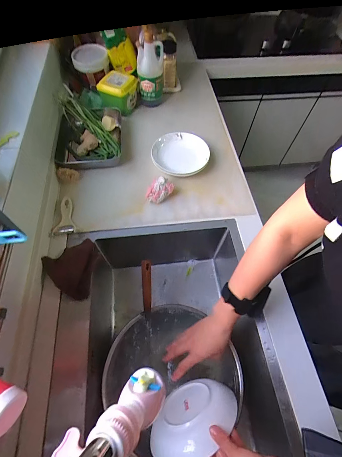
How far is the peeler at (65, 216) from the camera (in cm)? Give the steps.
Edge pixels: (64, 196), (68, 234)
Physical span ≈ 10.1 cm
Span in the image = sqrt((68 - 64)^2 + (234 - 196)^2) = 38 px
Focal length ≈ 230 px
Distance from the camera = focal length * physical span / span in the image = 230 * 10.1 / 38 = 61.1 cm
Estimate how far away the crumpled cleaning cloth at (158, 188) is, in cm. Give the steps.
Edge pixels: (169, 180), (148, 201)
Physical span ≈ 8.3 cm
Span in the image = sqrt((169 - 148)^2 + (201 - 180)^2) = 30 px
Distance from the camera = focal length * physical span / span in the image = 230 * 8.3 / 30 = 63.6 cm
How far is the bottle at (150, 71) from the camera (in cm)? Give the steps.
Edge pixels: (148, 26), (148, 106)
Physical span ≈ 28.1 cm
Span in the image = 106 - 26 = 80 px
Distance from the camera = focal length * physical span / span in the image = 230 * 28.1 / 80 = 80.8 cm
